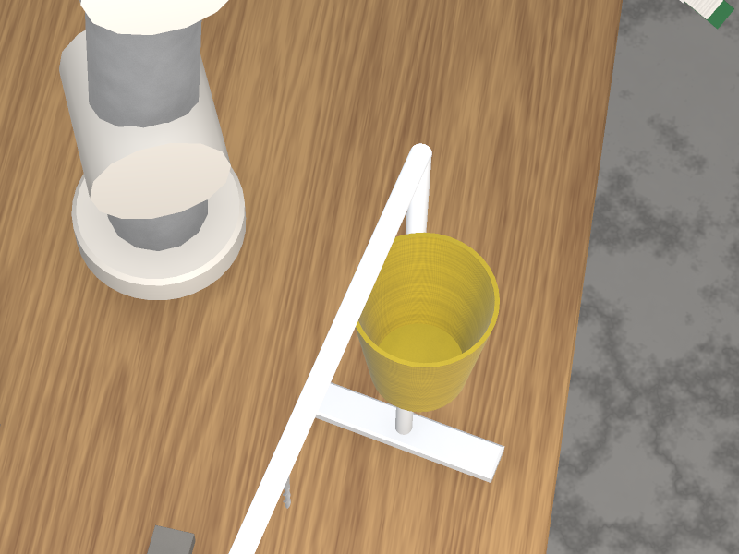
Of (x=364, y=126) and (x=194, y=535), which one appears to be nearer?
(x=194, y=535)

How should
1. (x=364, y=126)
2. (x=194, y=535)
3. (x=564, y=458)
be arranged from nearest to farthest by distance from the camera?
(x=194, y=535)
(x=364, y=126)
(x=564, y=458)

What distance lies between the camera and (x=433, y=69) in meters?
1.915

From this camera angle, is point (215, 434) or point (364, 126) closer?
point (215, 434)

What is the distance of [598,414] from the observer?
276.2 cm

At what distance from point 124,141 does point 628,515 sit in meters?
1.254

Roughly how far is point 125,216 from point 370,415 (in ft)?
0.829

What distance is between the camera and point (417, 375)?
1.339m

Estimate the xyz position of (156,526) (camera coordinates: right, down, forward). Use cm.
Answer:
(-16.5, 19.3, 170.5)

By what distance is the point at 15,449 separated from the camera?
1751 mm

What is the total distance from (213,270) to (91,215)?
0.362 ft

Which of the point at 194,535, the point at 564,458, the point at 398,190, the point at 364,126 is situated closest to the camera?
the point at 398,190

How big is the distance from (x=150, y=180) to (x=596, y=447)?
3.968ft

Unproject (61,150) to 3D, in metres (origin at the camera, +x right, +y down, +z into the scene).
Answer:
(-0.262, -0.108, 1.875)

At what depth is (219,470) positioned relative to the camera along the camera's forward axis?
174.5 cm

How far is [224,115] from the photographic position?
6.208 feet

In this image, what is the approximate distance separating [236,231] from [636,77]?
129.3 centimetres

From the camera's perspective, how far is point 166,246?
178.9 centimetres

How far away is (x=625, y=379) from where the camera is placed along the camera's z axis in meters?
2.784

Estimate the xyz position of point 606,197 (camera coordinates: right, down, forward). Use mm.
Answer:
(312, -105, 2902)

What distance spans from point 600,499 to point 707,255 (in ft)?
1.222

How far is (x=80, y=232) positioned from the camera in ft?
5.906

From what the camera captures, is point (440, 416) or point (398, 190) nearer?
point (398, 190)
